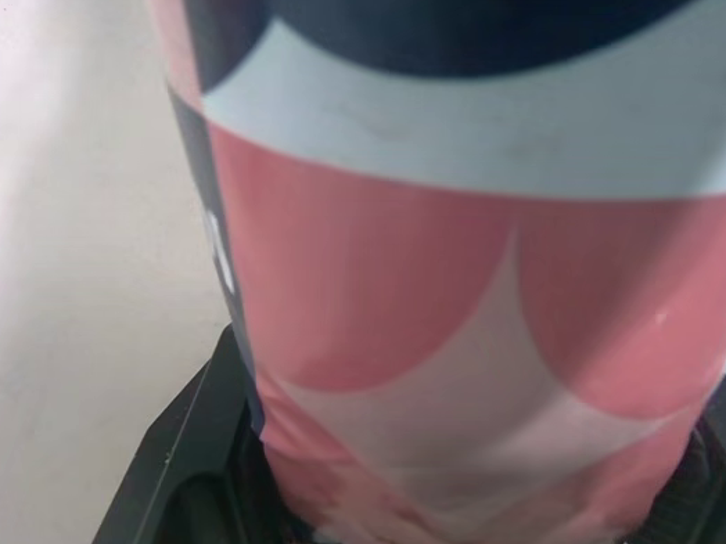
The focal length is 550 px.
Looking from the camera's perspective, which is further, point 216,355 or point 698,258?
point 216,355

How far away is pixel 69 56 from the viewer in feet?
0.521

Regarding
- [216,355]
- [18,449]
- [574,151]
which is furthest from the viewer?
[18,449]

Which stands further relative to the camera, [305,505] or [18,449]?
[18,449]

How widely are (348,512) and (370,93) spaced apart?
0.142 feet

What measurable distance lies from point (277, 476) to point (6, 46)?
0.530 feet

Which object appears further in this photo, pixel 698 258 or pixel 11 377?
pixel 11 377

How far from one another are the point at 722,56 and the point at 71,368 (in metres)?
0.133

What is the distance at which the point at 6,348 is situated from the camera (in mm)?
130

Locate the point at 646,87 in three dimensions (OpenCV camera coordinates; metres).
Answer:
(0.022, -0.014, 0.041)

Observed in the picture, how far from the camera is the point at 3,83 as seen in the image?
15.8 cm

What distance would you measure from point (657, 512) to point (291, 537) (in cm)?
4.5

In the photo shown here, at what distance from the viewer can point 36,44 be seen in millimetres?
161

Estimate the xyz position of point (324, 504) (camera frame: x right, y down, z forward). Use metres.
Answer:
(-0.004, 0.026, 0.060)

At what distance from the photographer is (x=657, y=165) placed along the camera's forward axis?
4.4 cm

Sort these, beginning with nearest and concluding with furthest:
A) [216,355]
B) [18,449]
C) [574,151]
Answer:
[574,151] → [216,355] → [18,449]

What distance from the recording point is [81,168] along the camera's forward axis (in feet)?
0.478

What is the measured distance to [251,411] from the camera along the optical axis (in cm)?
6.3

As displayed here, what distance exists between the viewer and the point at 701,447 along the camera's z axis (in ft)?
0.193

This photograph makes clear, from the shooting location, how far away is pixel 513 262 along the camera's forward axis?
48mm

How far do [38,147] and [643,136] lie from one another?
0.154 m

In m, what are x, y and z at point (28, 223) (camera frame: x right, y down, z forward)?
(-0.084, -0.012, 0.141)
